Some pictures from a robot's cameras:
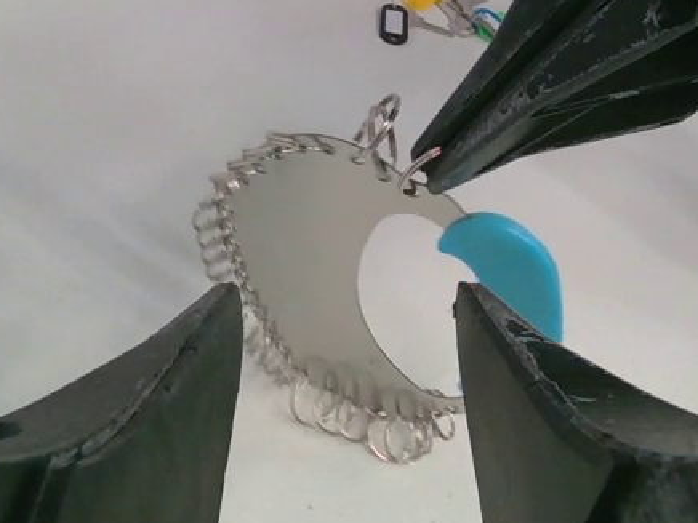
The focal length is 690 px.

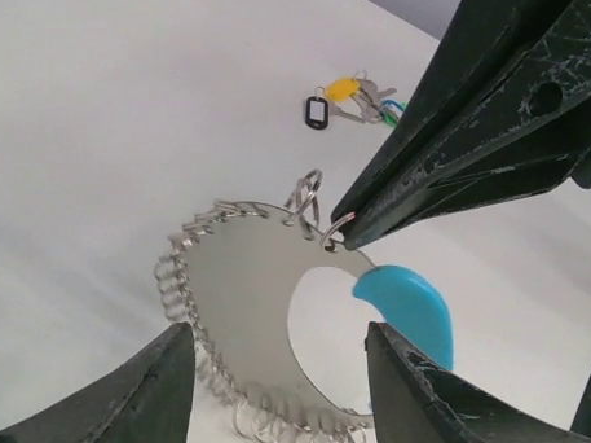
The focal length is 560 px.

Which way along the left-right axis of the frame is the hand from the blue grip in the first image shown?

Left

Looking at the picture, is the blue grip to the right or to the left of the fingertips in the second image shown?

Right

